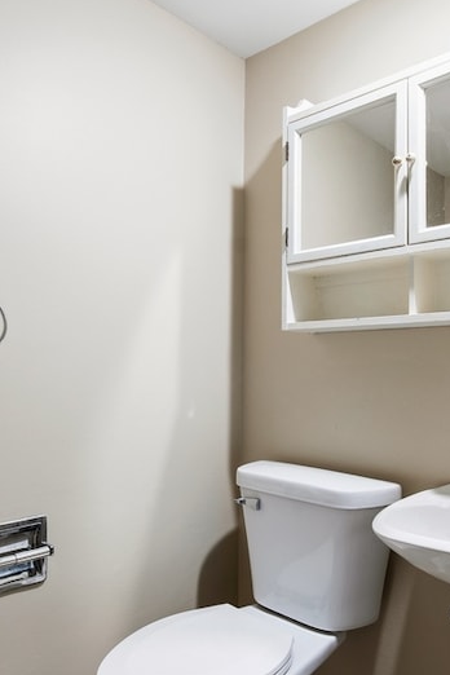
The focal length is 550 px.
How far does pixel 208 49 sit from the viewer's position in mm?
1910

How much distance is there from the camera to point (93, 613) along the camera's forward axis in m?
1.50

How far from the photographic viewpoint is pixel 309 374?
5.72 ft

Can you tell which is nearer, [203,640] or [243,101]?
[203,640]

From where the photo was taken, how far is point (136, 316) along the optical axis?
1.65m

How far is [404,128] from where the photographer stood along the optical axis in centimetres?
141

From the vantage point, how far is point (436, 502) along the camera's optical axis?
129cm

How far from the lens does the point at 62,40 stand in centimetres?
151

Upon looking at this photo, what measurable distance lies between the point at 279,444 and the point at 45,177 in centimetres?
106

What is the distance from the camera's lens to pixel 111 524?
5.10ft

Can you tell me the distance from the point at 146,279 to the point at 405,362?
788 millimetres

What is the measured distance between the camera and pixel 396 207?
141 centimetres

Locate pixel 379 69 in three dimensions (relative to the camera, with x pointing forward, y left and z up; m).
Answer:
(1.64, -0.45, 0.77)

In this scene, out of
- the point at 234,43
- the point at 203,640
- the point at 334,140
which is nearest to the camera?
the point at 203,640

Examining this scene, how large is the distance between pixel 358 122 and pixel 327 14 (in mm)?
478

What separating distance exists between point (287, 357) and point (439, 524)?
72 centimetres

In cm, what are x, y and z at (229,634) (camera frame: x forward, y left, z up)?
(130, -1, -72)

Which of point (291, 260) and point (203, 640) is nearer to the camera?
point (203, 640)

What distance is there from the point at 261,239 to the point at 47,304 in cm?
80

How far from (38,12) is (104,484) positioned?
49.3 inches

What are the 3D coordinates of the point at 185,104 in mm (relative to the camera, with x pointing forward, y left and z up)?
(1817, 126, 741)

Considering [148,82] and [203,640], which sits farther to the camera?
[148,82]

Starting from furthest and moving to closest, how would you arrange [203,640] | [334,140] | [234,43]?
[234,43], [334,140], [203,640]
